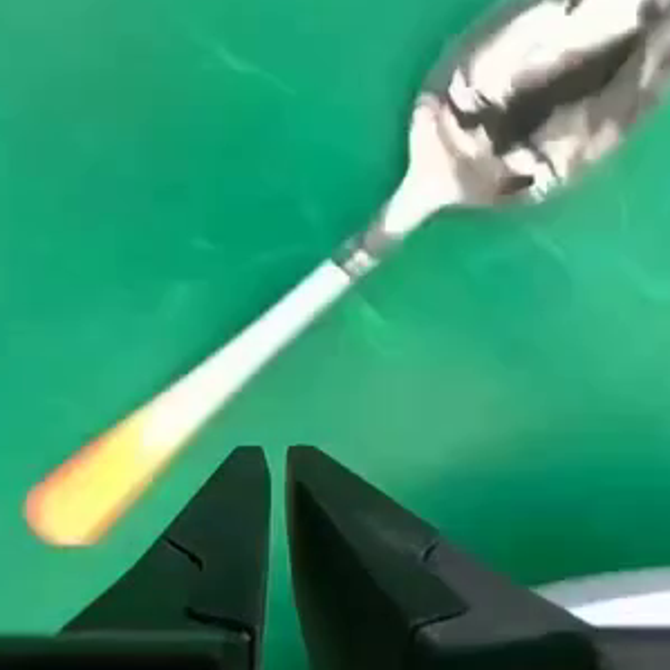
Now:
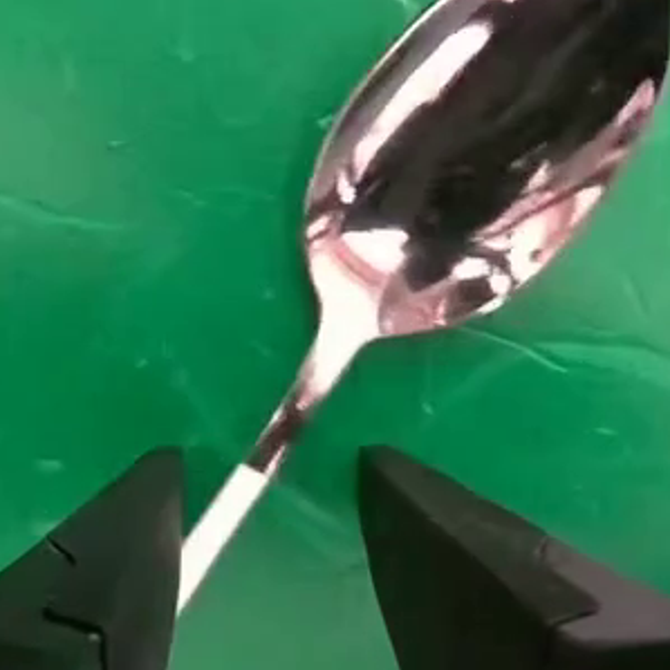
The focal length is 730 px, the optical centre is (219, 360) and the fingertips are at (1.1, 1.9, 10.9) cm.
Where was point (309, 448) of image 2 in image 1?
[381, 274]
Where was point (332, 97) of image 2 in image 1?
[457, 23]
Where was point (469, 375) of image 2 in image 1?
[503, 247]
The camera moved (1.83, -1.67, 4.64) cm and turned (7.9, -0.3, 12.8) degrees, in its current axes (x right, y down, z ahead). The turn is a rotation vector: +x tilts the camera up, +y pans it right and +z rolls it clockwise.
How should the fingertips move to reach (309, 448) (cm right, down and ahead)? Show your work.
Match in image 1: (381, 274)
Lens distortion: small
With the camera's turn undone = (381, 274) rotated by (-7.9, 0.3, -12.8) degrees = (372, 340)
Parallax in y = 340 - 448 = -108 px
Pixels from centre = 340 - 360 = -20 px
Depth = (focal length · move down - pixels from centre · move ahead) / parallax = (730 · (-1.67) - (-20) · 4.64) / (-108) = (-1219.1 - (-92.8)) / (-108) = -1126.3 / (-108) = 10.4 cm
Right of the camera = (x - centre x) · depth / focal length = (309 - 219) · 10.4 / 730 = 1.3 cm
Down from the camera = (y - centre y) · depth / focal length = (448 - 360) · 10.4 / 730 = 1.3 cm
Offset = (right, down, depth) - fingertips = (1.3, 1.3, 10.4) - (1.1, 1.9, 10.9) = (0.2, -0.6, -0.5) cm
Between the fingers? yes
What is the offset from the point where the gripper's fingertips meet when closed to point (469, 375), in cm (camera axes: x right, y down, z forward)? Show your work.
Match in image 1: (503, 247)
Lens distortion: small
With the camera's turn undone = (503, 247) rotated by (-7.9, 0.3, -12.8) degrees = (482, 288)
Parallax in y = 288 - 375 = -87 px
Pixels from centre = 288 - 360 = -72 px
Depth = (focal length · move down - pixels from centre · move ahead) / parallax = (730 · (-1.67) - (-72) · 4.64) / (-87) = (-1219.1 - (-334.08)) / (-87) = -885.02 / (-87) = 10.2 cm
Right of the camera = (x - centre x) · depth / focal length = (469 - 219) · 10.2 / 730 = 3.5 cm
Down from the camera = (y - centre y) · depth / focal length = (375 - 360) · 10.2 / 730 = 0.2 cm
Offset = (right, down, depth) - fingertips = (3.5, 0.2, 10.2) - (1.1, 1.9, 10.9) = (2.4, -1.7, -0.7) cm
Between the fingers? maybe
